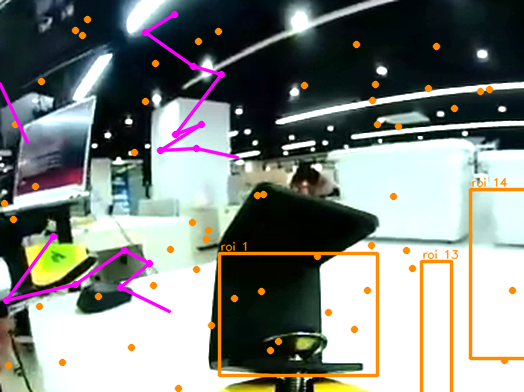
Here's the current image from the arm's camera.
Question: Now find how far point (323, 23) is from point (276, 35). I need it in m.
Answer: About 0.59 m

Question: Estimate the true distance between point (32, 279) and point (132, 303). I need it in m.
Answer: About 0.30 m

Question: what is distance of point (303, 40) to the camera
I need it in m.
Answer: About 3.74 m

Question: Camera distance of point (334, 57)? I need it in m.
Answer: About 4.12 m

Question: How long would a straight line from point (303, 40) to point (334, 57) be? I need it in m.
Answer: About 0.61 m

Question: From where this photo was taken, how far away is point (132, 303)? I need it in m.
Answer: About 0.45 m

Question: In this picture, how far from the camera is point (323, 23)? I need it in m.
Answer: About 3.06 m

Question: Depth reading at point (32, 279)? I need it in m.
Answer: About 0.18 m

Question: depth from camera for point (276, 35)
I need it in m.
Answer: About 3.40 m

